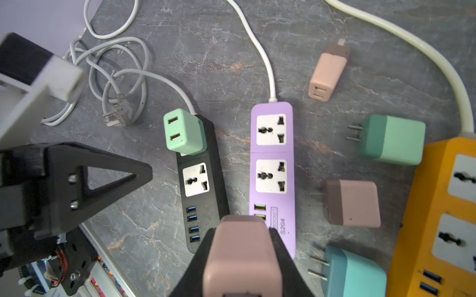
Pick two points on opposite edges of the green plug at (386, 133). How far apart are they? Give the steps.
Physical span ≈ 4.3 cm
Edge pixels: (382, 161), (389, 116)
Span in the image = √((389 − 382)² + (161 − 116)²) = 46 px
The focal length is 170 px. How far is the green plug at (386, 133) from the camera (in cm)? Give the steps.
Depth = focal length × physical span / span in the image = 170 × 4.3 / 46 = 15.9 cm
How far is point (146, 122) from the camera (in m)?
0.295
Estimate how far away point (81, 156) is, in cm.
14.5
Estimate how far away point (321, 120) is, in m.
0.209
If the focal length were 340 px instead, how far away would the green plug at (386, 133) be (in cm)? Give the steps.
Depth = focal length × physical span / span in the image = 340 × 4.3 / 46 = 31.8 cm
